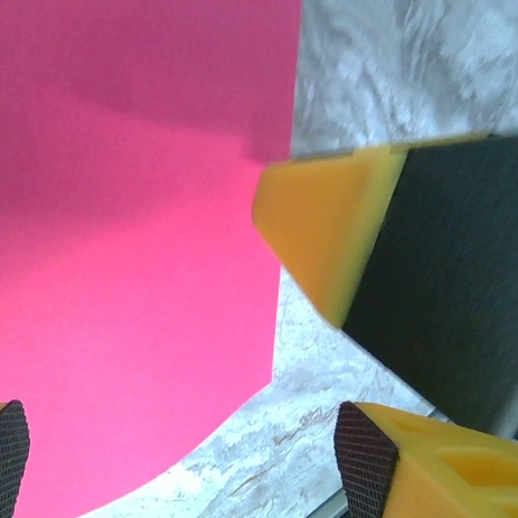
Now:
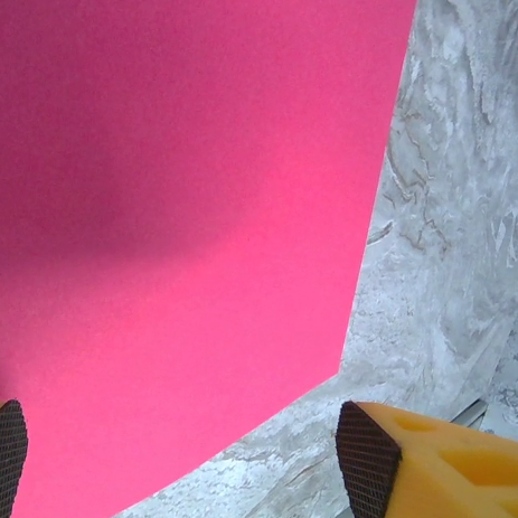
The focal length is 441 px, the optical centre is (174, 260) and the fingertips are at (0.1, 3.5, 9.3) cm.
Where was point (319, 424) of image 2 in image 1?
[258, 433]
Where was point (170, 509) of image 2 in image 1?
out of view
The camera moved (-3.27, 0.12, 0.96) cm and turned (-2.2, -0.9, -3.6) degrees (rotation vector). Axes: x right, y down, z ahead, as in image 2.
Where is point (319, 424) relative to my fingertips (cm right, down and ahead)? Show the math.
In image 1: (258, 433)
Lens distortion: small
Corrected for the turn = (258, 433) rotated by (2.2, 0.9, 3.6) degrees = (254, 419)
Parallax in x = 254 - 319 = -65 px
Pixels from centre = 254 - 174 = 80 px
Depth = (focal length × move right - pixels from centre × move ahead) / parallax = (441 × (-3.27) - 80 × 0.96) / (-65) = (-1442.07 - 76.8) / (-65) = -1518.87 / (-65) = 23.4 cm
Right of the camera = (x - centre x) × depth / focal length = (319 - 174) × 23.4 / 441 = 7.7 cm
Down from the camera = (y - centre y) × depth / focal length = (424 - 260) × 23.4 / 441 = 8.7 cm
From the fingertips = (right, down, depth) - fingertips = (7.7, 8.7, 23.4) - (0.1, 3.5, 9.3) = (7.6, 5.2, 14.1) cm
Between the fingers? no
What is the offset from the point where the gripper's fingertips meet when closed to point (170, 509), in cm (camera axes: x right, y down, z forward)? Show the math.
In image 1: out of view, so can't triangulate
Estimated depth ≈ 16.0 cm
Right of the camera ≈ -0.1 cm
Down from the camera ≈ 9.2 cm
From the fingertips = (right, down, depth) - fingertips = (-0.1, 9.2, 16.0) - (0.1, 3.5, 9.3) = (-0.2, 5.7, 6.7) cm
Between the fingers? no
